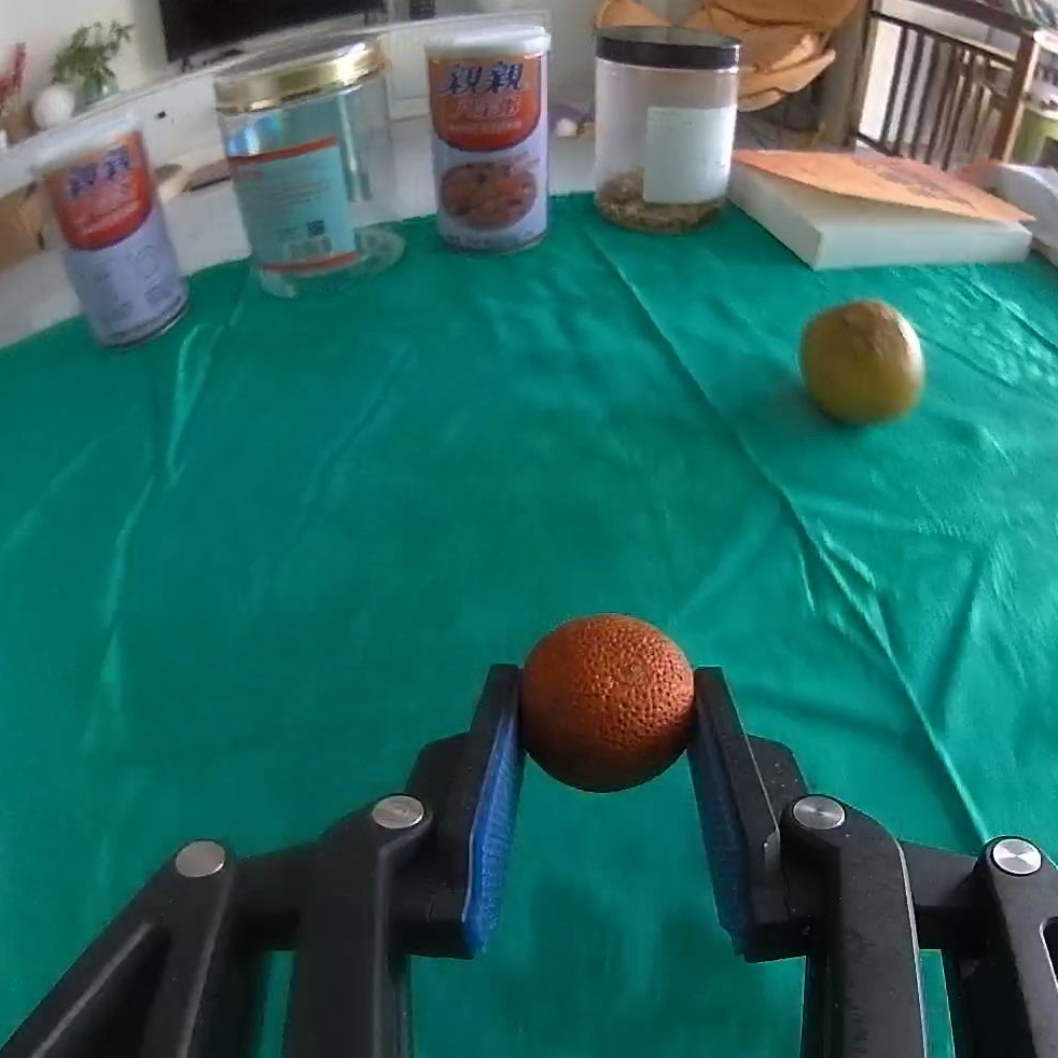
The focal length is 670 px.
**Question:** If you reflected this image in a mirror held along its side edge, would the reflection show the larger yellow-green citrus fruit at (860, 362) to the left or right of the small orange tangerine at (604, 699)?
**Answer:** Left.

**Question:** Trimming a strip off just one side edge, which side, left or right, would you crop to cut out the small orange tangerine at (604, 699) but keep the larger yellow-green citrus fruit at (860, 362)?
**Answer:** Left.

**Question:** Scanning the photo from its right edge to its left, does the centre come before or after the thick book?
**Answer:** After.

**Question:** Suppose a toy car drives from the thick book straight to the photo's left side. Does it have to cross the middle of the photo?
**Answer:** Yes.

